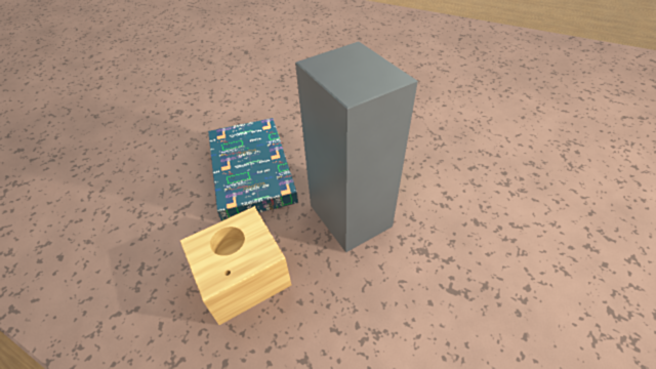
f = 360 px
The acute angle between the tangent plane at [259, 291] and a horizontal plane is 90°.
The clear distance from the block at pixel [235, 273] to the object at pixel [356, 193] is 6 cm.
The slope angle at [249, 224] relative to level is 0°.
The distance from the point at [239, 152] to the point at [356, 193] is 18 cm.
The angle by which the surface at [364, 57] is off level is 0°.
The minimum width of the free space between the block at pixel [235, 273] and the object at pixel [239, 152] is 3 cm.
